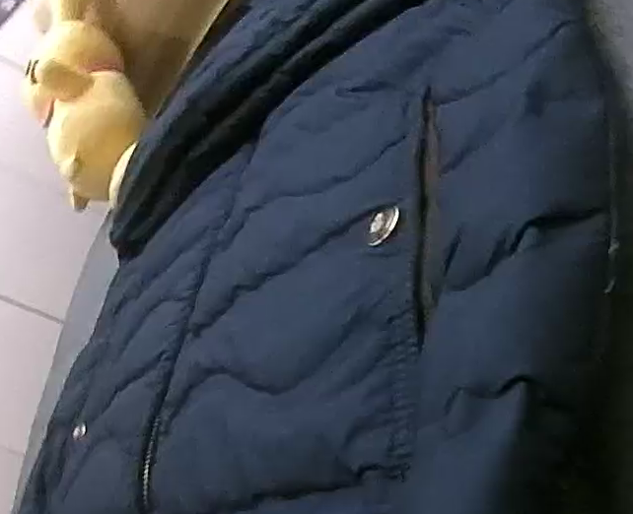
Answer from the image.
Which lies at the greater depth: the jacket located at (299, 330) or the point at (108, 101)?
the point at (108, 101)
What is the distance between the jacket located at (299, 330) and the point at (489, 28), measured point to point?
0.133 metres
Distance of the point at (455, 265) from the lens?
0.137 metres
